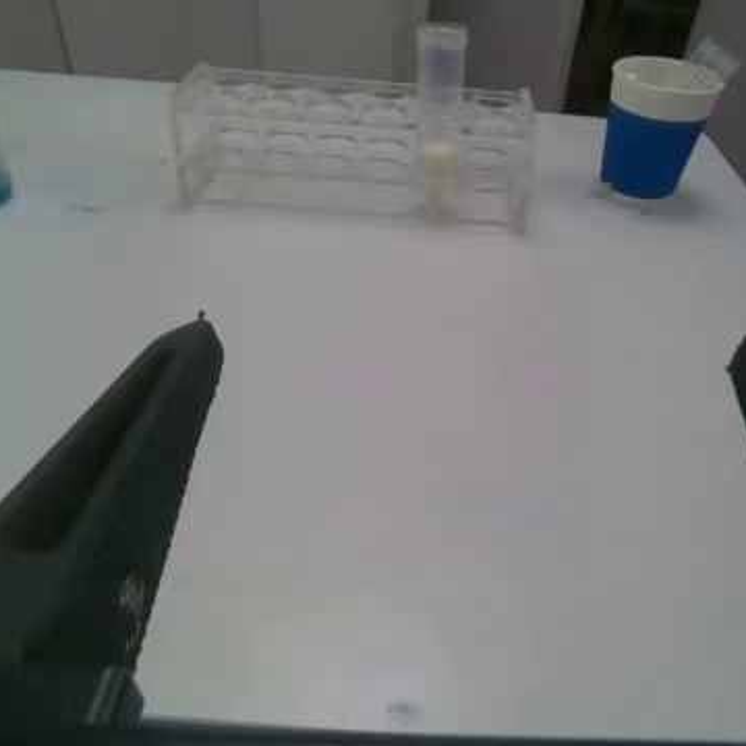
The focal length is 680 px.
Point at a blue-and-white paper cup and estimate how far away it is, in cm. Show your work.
Location: (666, 90)
Endpoints: (653, 198), (671, 58)
Size in the image = √((671 - 653)² + (198 - 58)²) = 141 px
Real size ≈ 10.1 cm
Depth = focal length · real size / size in the image = 680 · 10.1 / 141 = 48.7 cm
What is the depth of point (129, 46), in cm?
132.4
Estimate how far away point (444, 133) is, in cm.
45.0
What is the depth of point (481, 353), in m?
0.367
